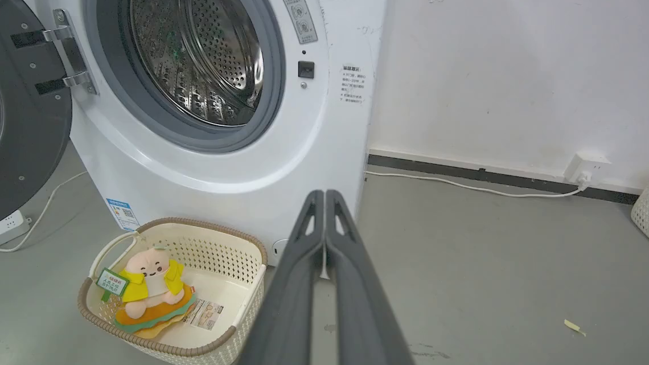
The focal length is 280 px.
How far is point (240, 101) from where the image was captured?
19.14 inches

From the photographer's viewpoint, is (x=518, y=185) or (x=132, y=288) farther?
(x=518, y=185)

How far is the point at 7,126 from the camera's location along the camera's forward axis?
1.283ft

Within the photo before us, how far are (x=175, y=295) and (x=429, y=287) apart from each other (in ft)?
1.801

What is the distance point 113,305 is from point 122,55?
44.7 centimetres

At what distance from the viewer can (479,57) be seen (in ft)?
2.505

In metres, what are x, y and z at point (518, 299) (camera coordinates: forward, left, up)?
(0.637, -0.442, -0.267)

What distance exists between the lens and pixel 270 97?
415 mm

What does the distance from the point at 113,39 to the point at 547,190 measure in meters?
1.223

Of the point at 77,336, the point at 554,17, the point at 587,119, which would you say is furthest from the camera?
the point at 587,119

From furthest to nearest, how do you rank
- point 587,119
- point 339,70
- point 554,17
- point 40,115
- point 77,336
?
1. point 587,119
2. point 554,17
3. point 77,336
4. point 40,115
5. point 339,70

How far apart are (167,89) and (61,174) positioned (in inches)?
30.74

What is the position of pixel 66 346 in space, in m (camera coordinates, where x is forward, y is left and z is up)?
(0.519, 0.514, -0.327)

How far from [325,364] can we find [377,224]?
1.305 ft

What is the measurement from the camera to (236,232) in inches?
22.34

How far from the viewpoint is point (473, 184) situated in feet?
3.128

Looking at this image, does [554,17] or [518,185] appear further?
[518,185]

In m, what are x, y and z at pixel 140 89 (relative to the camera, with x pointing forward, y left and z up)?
(0.497, 0.339, 0.172)

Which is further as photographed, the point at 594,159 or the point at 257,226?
the point at 594,159

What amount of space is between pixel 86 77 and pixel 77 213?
21.58 inches

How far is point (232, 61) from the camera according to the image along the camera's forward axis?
455mm

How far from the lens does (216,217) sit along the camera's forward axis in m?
0.583

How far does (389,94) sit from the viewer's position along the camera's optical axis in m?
0.871
